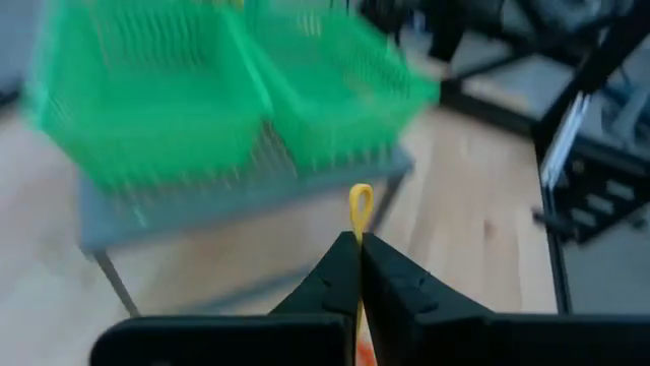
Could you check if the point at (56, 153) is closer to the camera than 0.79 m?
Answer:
Yes
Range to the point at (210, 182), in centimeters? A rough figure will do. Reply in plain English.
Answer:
From the viewpoint of this photo, the point at (210, 182) is 22 cm away.
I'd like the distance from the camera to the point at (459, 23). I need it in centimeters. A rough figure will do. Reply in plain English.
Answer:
The point at (459, 23) lies at roughly 39 cm from the camera.
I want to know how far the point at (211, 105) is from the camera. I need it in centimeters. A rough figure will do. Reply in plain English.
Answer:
The z-distance from the camera to the point at (211, 105) is 26 cm.
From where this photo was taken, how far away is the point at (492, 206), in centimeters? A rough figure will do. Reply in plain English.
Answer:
The point at (492, 206) is at a depth of 49 cm.
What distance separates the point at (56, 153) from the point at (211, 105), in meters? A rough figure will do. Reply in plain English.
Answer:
The distance of the point at (56, 153) from the point at (211, 105) is about 0.27 m.
